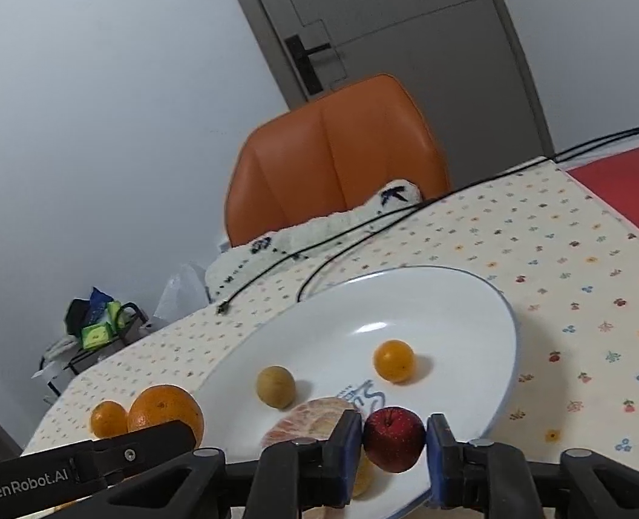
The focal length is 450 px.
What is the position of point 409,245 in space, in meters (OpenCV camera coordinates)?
(0.085, -0.013, 0.420)

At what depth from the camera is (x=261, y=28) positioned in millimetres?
1477

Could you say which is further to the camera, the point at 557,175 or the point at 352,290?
the point at 557,175

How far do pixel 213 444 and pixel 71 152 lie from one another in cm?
185.1

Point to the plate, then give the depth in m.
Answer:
(442, 306), 0.258 m

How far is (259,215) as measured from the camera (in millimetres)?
908

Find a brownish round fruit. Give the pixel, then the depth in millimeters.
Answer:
[276,386], 270 millimeters

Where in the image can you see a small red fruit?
(393,437)

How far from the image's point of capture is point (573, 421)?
0.557 ft

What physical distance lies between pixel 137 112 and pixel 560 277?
1.731m

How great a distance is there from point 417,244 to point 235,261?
515 millimetres

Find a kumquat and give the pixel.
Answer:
[393, 360]

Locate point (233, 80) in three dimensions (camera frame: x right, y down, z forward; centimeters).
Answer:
(-33.4, -66.3, 157.2)

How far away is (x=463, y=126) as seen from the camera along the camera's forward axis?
1574 mm

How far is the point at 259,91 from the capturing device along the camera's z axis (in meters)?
1.584

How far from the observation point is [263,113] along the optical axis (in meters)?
1.614

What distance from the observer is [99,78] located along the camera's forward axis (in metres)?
1.575

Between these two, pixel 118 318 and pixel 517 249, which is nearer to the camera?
pixel 517 249

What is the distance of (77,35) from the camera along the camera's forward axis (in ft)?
4.926

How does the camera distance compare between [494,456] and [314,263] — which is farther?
[314,263]

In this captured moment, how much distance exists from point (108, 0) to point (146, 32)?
24.7 centimetres
